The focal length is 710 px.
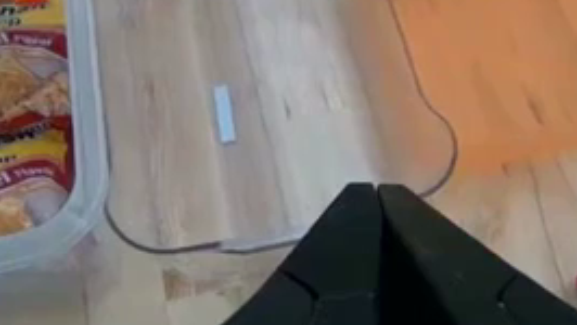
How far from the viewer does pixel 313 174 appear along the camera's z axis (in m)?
0.450

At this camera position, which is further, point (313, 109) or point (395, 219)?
point (313, 109)

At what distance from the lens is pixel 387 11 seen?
41.3cm

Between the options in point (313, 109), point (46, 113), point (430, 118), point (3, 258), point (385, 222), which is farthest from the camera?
point (313, 109)

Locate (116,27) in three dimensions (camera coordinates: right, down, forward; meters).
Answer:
(-0.120, -0.096, 0.490)

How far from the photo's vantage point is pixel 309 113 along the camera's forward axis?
46.6cm

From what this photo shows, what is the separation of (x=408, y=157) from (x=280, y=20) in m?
0.134

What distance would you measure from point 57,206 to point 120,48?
138 millimetres

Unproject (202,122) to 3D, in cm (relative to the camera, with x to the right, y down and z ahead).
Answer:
(-5.5, -2.7, 46.2)

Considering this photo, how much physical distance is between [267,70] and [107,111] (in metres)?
0.110

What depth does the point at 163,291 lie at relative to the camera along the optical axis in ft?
1.380

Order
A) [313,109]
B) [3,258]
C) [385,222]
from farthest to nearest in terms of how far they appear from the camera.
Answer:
[313,109] → [3,258] → [385,222]

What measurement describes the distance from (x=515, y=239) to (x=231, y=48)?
0.737 ft

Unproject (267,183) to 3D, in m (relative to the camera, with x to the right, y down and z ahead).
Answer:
(-0.012, 0.012, 0.447)

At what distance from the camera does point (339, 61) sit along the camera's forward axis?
0.482 meters

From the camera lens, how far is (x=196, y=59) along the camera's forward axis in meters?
0.481

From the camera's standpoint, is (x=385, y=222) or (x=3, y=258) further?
(x=3, y=258)

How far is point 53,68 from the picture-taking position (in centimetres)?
42.7

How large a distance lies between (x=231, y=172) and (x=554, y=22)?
0.842 feet

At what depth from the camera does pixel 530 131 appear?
0.463m

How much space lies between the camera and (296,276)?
2.95 inches

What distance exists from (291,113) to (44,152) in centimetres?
15.5
